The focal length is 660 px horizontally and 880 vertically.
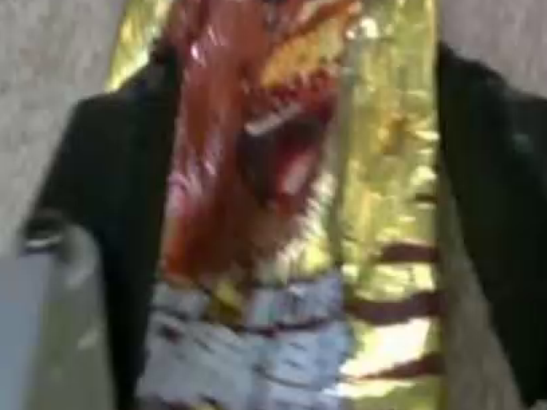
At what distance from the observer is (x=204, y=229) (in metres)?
0.124

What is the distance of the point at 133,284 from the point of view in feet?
0.294

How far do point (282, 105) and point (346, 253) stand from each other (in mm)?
26

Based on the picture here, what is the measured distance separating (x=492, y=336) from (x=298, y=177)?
41 mm

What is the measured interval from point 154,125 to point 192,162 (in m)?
0.022

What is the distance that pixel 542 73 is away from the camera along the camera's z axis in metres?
0.138

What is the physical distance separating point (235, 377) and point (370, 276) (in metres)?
0.026

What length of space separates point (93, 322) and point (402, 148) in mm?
61

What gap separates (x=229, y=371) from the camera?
11.5 cm

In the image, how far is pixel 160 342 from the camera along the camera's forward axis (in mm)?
118

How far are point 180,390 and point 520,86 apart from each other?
8.4cm

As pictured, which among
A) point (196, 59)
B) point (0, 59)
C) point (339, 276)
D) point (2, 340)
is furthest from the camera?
point (0, 59)

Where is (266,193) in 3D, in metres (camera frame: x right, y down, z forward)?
(-0.001, -0.002, 0.123)

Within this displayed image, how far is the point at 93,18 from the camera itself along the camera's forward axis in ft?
0.523

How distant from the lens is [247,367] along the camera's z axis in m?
0.114

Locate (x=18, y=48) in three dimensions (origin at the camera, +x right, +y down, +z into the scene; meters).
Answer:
(-0.064, -0.029, 0.160)

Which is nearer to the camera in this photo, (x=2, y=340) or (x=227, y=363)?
(x=2, y=340)

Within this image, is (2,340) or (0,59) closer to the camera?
(2,340)

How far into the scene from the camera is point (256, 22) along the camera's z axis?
135mm

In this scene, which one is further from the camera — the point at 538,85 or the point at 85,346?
the point at 538,85

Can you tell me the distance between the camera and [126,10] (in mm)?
150

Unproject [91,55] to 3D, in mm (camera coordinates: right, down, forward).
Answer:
(-44, -27, 156)

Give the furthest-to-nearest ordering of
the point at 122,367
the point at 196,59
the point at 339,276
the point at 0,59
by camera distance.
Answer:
1. the point at 0,59
2. the point at 196,59
3. the point at 339,276
4. the point at 122,367
